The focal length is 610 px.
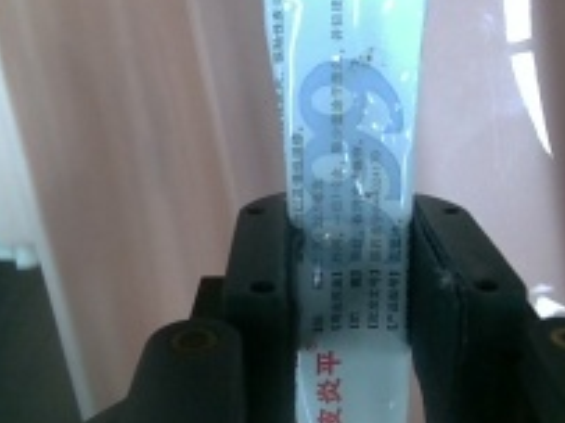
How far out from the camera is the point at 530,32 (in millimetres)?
215

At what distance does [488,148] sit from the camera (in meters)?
0.225

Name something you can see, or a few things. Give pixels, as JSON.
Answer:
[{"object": "tube", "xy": [352, 84]}]

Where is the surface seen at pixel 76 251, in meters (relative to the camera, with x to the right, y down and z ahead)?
(-0.043, 0.008, 0.128)

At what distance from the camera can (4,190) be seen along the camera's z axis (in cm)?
11.5

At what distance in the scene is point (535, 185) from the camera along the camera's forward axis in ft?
0.738

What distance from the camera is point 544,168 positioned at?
22.3cm

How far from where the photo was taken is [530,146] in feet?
0.730

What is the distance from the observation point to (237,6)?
227 mm

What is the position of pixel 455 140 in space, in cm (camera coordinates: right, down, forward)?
(6.5, -2.7, 22.6)

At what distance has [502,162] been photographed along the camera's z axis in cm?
22.5
